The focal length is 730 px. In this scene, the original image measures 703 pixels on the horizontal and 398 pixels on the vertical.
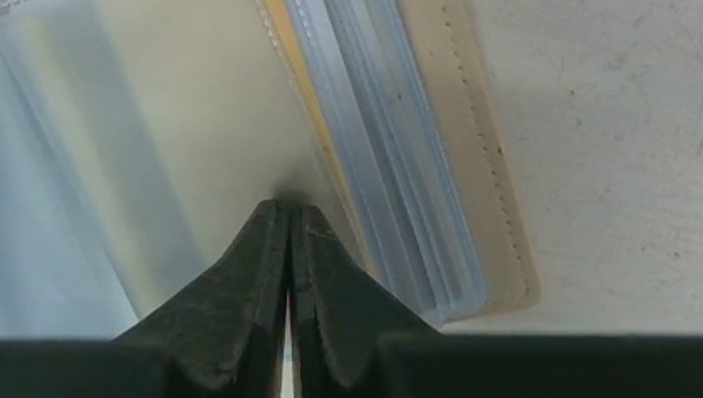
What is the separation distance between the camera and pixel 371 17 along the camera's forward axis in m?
0.146

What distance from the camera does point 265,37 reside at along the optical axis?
0.148 m

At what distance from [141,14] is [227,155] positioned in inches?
1.38

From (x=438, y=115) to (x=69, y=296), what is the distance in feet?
0.320

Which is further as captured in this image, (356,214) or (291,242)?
(356,214)

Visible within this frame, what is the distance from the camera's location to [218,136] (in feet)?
0.514

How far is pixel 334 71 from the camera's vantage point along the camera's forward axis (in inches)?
5.90

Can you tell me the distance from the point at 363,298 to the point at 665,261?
9.5 centimetres

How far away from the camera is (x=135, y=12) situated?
14.8 centimetres

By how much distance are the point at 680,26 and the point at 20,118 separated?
140 millimetres

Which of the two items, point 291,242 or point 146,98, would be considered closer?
point 291,242

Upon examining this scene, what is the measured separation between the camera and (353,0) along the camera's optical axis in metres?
0.145

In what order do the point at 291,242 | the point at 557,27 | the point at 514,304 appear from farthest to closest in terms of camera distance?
the point at 514,304 > the point at 557,27 > the point at 291,242

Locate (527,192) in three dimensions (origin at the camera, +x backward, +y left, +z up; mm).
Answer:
(-160, -37, 2)

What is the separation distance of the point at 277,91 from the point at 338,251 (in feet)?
0.166

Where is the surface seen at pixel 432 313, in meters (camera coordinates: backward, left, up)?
(-0.171, -0.018, -0.026)

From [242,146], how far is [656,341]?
0.129 metres

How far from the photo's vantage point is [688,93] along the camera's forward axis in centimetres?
14.9

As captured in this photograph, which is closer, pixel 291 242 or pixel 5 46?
pixel 291 242

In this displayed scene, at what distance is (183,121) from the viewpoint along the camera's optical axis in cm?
15.6

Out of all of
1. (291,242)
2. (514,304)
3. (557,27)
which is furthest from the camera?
(514,304)

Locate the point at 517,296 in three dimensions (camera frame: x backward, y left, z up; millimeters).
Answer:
(-169, -37, -21)

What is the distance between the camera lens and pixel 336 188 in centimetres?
15.9
